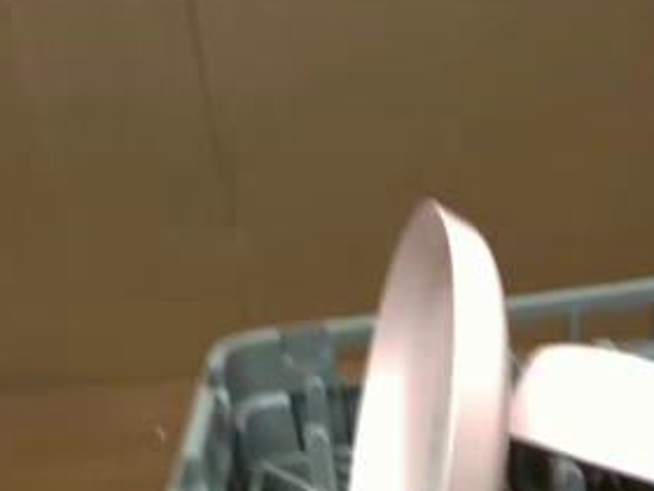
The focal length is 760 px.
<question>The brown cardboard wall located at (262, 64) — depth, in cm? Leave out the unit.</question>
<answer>56.2</answer>
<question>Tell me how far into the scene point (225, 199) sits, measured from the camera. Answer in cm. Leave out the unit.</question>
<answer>59.7</answer>
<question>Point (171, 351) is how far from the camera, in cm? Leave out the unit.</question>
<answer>64.4</answer>
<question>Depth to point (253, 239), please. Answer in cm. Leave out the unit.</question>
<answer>60.5</answer>
